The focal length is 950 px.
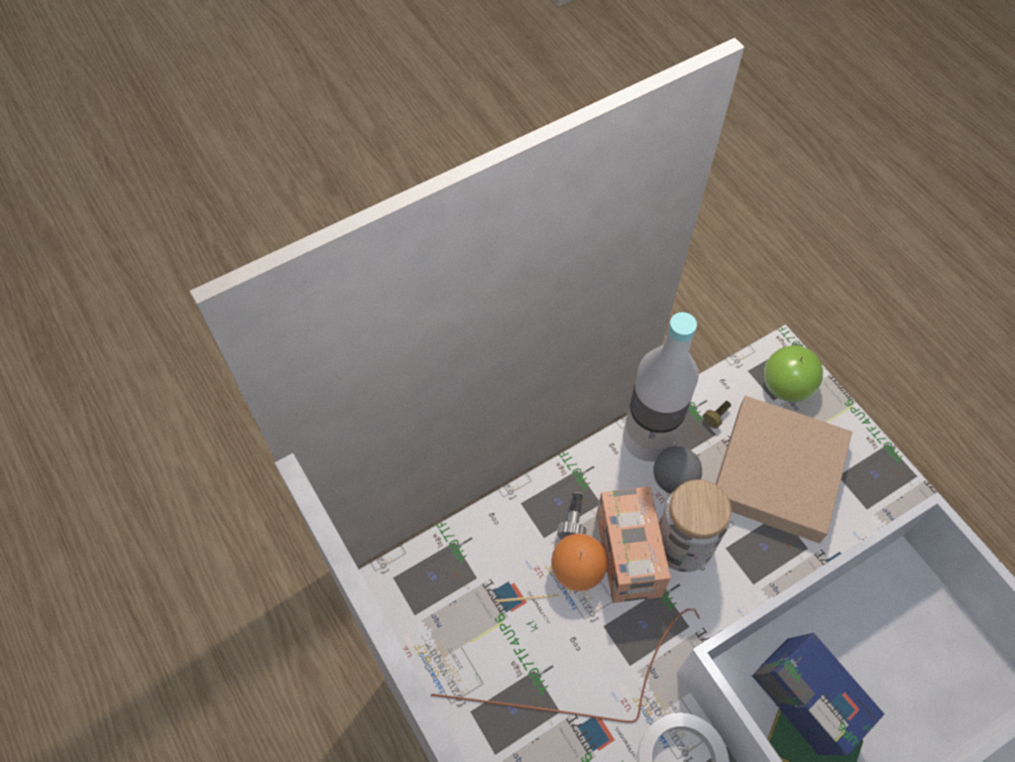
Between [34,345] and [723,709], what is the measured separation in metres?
1.775

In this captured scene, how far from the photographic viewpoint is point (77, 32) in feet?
8.806

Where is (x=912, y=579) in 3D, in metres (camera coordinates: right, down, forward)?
(0.536, 0.263, 1.256)

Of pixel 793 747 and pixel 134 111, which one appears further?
pixel 134 111

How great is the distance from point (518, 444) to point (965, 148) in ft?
4.936

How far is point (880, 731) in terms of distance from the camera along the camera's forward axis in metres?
1.162

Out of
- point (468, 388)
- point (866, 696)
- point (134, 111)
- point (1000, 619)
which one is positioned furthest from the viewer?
point (134, 111)

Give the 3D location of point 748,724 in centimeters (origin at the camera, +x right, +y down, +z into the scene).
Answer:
(26.8, 38.2, 105.4)

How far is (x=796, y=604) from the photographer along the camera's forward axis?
1234 mm

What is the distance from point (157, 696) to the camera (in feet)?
5.888

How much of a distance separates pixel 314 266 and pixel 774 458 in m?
0.669

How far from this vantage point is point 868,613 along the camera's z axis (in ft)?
4.047

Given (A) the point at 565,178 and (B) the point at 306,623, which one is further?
(B) the point at 306,623

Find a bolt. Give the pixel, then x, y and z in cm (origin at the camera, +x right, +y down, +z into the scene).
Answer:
(716, 415), at (29.6, 4.9, 134.6)

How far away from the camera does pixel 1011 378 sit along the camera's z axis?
2139mm

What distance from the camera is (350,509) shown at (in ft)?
5.547

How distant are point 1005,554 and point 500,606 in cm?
124.2

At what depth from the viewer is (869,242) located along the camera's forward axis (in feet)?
7.630
